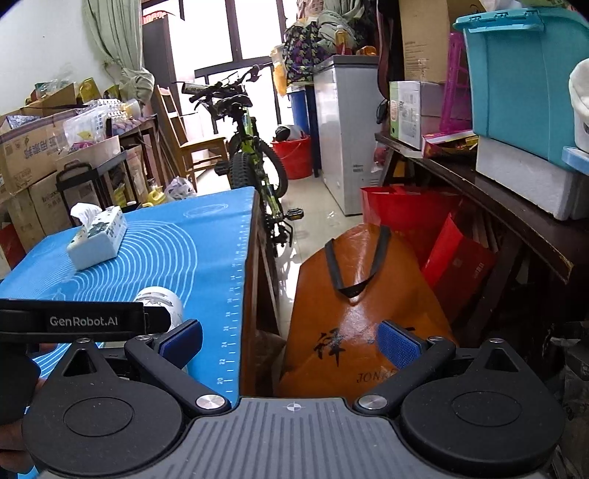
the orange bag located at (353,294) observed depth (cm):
51
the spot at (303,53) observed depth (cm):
147
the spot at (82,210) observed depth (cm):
36
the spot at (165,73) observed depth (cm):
165
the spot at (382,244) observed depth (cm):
57
